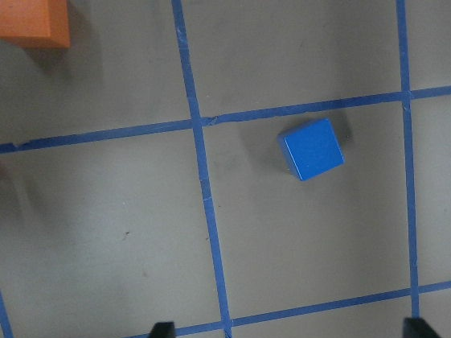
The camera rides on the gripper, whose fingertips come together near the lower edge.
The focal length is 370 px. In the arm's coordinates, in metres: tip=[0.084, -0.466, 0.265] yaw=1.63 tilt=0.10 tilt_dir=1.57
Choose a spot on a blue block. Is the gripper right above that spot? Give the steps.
Blue block: pixel (309, 145)
Where the gripper would land: (245, 216)
Gap right in the picture ≈ 0.063 m
Gap up in the picture ≈ 0.078 m
Picture right, in the arm's axes = (cos(yaw), sin(yaw)) = (cos(1.63), sin(1.63)) = (-0.059, 0.998)
Picture up, in the arm's axes = (-sin(yaw), cos(yaw)) = (-0.998, -0.059)
Move = gap right × picture right + gap up × picture up = 0.063 × (-0.059, 0.998) + 0.078 × (-0.998, -0.059) = (-0.082, 0.058) m
Goal = tip + move = (0.084, -0.466) + (-0.082, 0.058) = (0.002, -0.408) m
Distance to move = √((-0.082)² + 0.058²) = 0.100 m
Lined up (within 0.02 m)? 0.100 ≥ 0.02, so no
